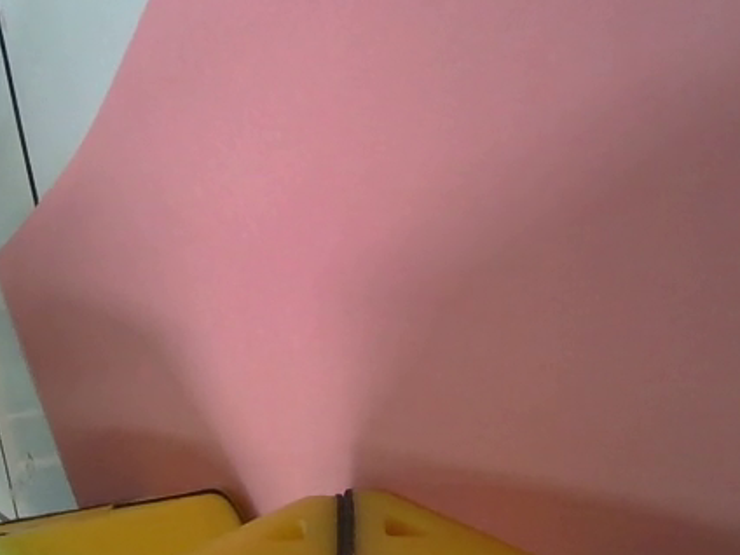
camera range to the spot at [253, 107] (centimetres) = 10
the spot at [435, 63] distance from lens (centimetres) = 7
camera proximity the spot at [306, 533] vs the spot at [304, 482] = spot at [306, 533]
the spot at [500, 166] observed depth (centimetres) = 7
distance camera to the spot at [456, 381] (centimetres) = 8
